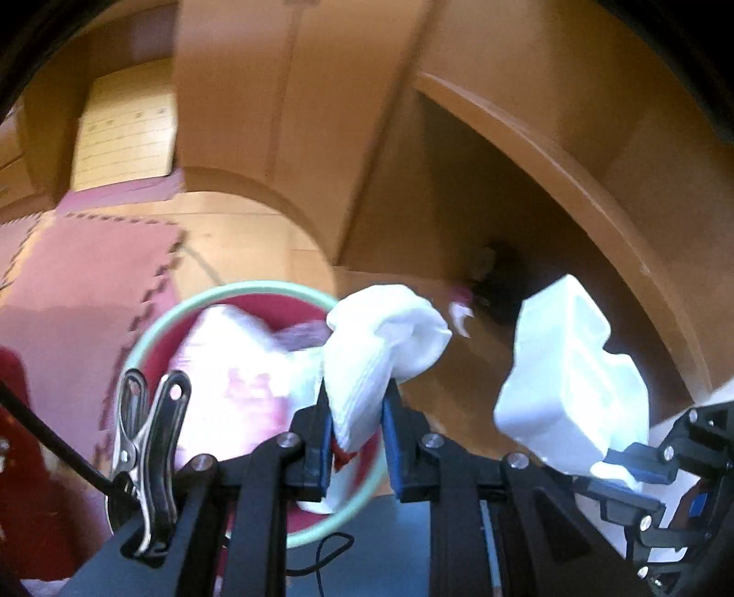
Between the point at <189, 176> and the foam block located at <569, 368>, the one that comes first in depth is the foam block located at <569, 368>.
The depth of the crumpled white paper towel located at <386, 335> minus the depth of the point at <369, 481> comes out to -9 centimeters.
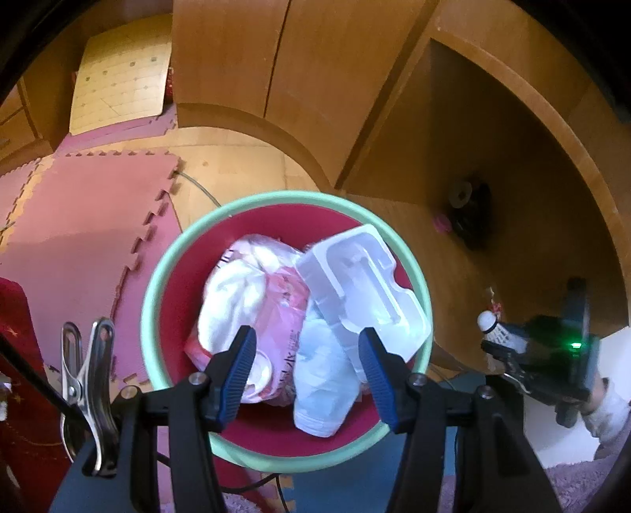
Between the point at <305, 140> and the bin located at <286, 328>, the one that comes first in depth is the bin located at <286, 328>.
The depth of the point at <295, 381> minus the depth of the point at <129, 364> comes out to -14 centimeters.
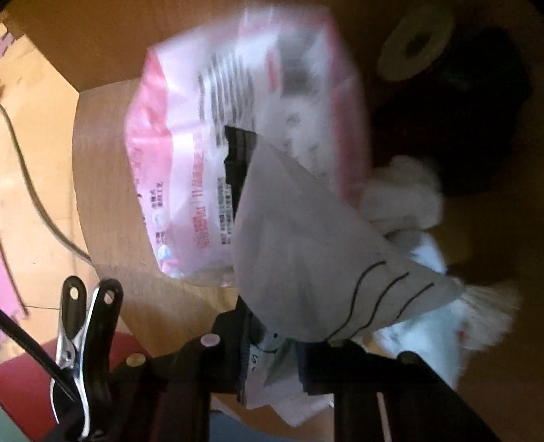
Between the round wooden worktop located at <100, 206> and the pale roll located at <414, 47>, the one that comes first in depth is the pale roll.
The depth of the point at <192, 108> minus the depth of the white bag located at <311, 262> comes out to 5 centimeters.
